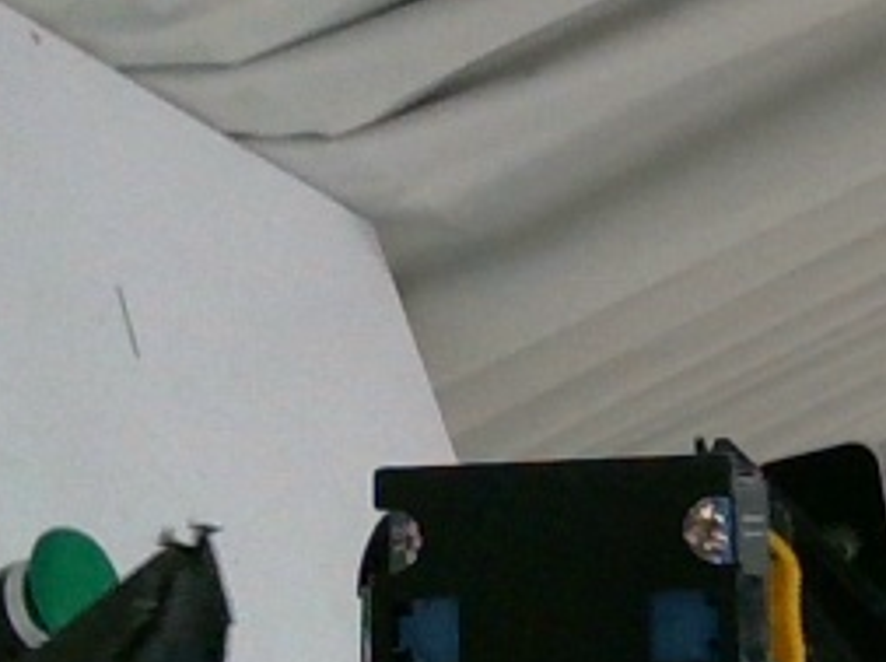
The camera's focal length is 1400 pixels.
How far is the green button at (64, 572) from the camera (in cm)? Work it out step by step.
Actual size ≈ 2.6 cm
Edges: (28, 599), (98, 547)
Size in pixels = sqrt((98 - 28)^2 + (599 - 547)^2) = 87 px
Distance from the camera = focal length * actual size / size in pixels = 1400 * 2.6 / 87 = 41.8 cm
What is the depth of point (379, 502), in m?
0.13
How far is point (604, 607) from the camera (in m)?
0.13
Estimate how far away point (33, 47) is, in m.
0.67
